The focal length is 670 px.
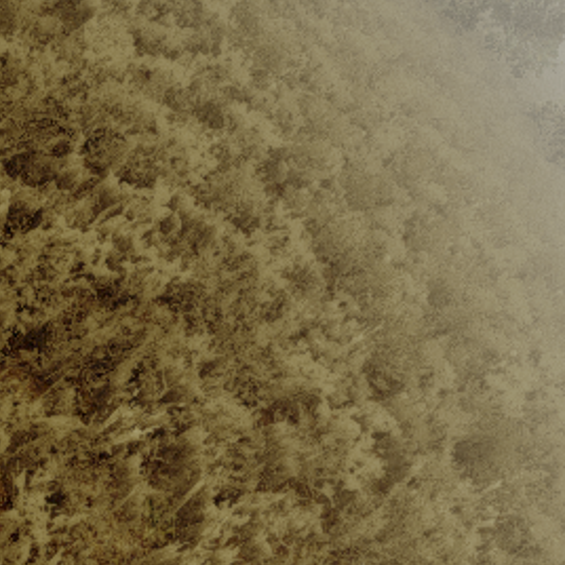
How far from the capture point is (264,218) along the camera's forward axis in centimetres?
615

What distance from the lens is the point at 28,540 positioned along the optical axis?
316 centimetres

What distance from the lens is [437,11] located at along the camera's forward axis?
1897 centimetres

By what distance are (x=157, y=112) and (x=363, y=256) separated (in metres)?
2.84

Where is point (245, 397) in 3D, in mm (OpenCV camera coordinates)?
(-238, 783, 4797)

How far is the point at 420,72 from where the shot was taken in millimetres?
13892

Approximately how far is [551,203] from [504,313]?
7.03 meters

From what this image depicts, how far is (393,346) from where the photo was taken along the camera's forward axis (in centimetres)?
639

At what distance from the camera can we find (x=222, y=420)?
14.3ft

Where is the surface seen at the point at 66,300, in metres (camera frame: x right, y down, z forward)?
(-1.20, 0.08, 3.89)

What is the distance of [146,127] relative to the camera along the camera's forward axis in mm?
5575

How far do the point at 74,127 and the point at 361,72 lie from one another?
6.88 m

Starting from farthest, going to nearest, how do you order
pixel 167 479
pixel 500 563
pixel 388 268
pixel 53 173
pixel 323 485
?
pixel 388 268 → pixel 500 563 → pixel 323 485 → pixel 53 173 → pixel 167 479

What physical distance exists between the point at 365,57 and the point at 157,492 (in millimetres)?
9367

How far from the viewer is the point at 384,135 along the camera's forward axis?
9.66 metres

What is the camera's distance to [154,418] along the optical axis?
3807 millimetres

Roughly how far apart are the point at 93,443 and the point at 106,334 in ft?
2.19

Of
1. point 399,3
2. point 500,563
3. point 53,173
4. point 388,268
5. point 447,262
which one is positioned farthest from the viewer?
point 399,3

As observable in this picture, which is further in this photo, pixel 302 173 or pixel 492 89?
pixel 492 89

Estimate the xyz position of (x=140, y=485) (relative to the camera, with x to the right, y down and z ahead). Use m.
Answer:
(-0.84, 1.22, 4.25)

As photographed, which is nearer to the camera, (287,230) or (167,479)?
(167,479)

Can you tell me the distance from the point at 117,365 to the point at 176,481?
849 mm
